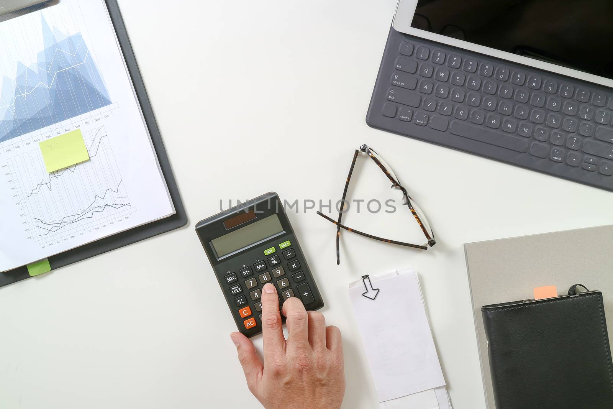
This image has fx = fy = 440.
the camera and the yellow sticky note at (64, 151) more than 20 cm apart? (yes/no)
yes
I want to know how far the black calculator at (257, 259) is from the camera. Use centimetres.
49 cm
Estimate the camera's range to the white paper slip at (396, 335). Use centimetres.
49 cm
